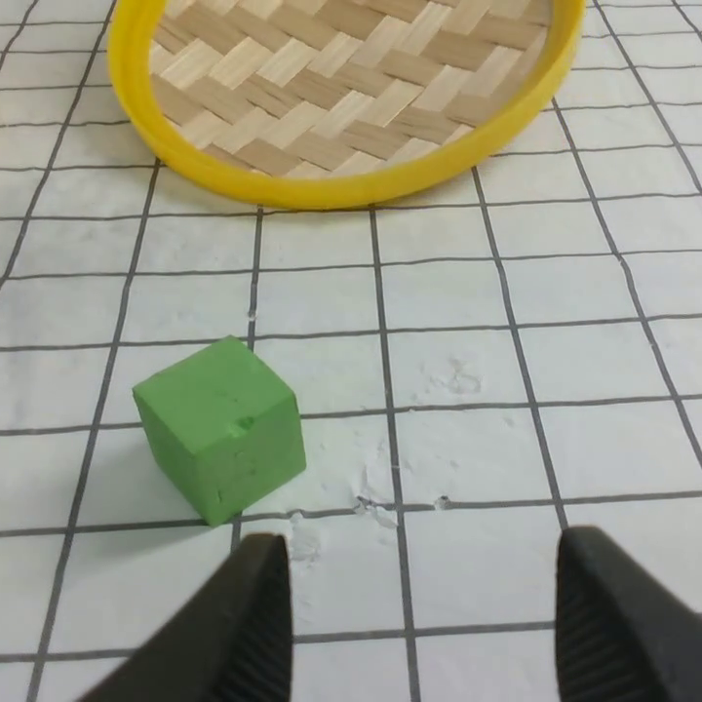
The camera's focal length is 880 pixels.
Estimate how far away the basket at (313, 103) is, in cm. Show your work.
Real span ≈ 18.5 cm
Edge pixels: (122, 104), (545, 104)
Apparent span = 545 − 122 = 423 px
Distance = focal length × real span / apparent span = 880 × 18.5 / 423 = 38.5 cm
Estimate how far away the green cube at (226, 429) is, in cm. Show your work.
Real span ≈ 4.6 cm
Edge pixels: (181, 360), (268, 492)
Apparent span = √((268 − 181)² + (492 − 360)²) = 158 px
Distance = focal length × real span / apparent span = 880 × 4.6 / 158 = 25.6 cm
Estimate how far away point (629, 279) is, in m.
0.335
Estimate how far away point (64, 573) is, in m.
0.247
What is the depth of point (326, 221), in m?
0.366
